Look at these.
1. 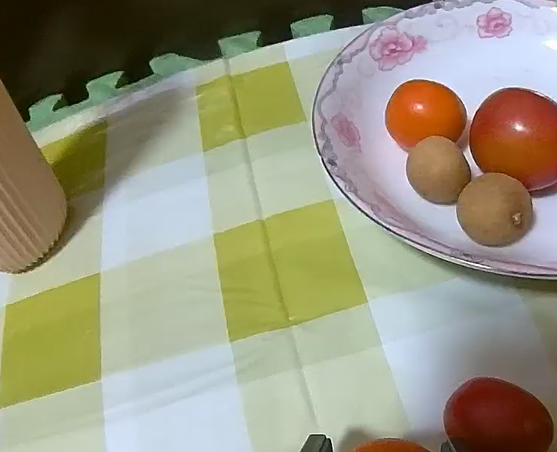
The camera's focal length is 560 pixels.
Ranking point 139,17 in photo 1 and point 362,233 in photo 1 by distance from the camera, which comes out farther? point 139,17 in photo 1
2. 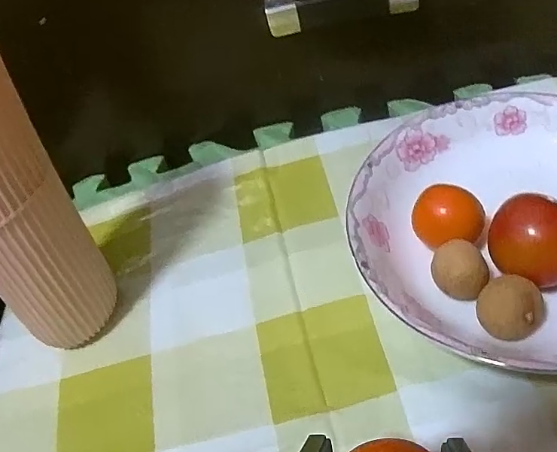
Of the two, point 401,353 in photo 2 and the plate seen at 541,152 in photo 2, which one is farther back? plate seen at 541,152 in photo 2
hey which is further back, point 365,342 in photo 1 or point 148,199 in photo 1 point 148,199 in photo 1
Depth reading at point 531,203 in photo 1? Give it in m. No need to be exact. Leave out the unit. 0.21
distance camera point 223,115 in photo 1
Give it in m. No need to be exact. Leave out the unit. 0.30
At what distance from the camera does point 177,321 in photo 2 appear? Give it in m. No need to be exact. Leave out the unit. 0.29
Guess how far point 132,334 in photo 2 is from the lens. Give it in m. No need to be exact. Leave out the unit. 0.29
